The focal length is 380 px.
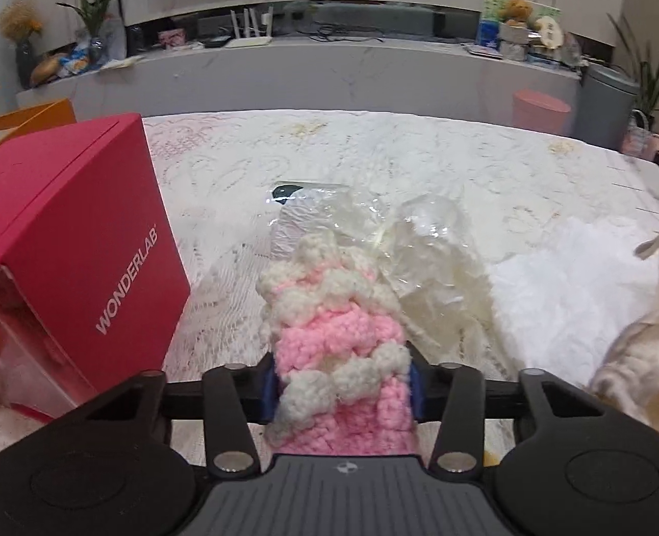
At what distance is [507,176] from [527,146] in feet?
0.322

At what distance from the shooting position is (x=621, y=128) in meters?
1.101

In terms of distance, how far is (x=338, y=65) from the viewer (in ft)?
4.522

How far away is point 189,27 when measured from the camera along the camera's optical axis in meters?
1.547

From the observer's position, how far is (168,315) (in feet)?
0.665

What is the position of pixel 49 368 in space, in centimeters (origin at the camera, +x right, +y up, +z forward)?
(-11.4, -4.1, 11.9)

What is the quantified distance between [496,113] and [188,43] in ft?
4.875

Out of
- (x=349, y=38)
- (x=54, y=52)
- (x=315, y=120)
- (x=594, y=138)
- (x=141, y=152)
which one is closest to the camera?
(x=141, y=152)

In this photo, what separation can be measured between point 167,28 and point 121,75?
35.7cm

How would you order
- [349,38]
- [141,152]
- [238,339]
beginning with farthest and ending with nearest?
[349,38] > [238,339] > [141,152]

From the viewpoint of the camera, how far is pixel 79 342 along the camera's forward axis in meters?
0.124

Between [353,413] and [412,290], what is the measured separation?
0.081 metres

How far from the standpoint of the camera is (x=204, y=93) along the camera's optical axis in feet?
5.014

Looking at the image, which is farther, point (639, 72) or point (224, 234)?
point (639, 72)

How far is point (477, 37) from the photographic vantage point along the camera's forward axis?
1387 mm

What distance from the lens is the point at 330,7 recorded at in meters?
1.433

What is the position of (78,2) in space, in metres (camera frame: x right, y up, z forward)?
(-1.447, 1.481, 1.388)

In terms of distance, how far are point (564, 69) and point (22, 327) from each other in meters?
1.829

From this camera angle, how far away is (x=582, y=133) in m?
1.220

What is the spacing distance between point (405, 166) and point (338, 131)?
10.5cm

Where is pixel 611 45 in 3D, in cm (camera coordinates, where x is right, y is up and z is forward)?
(135.9, 107.9, 121.6)

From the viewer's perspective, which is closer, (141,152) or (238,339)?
(141,152)

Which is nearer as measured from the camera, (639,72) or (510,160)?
(510,160)
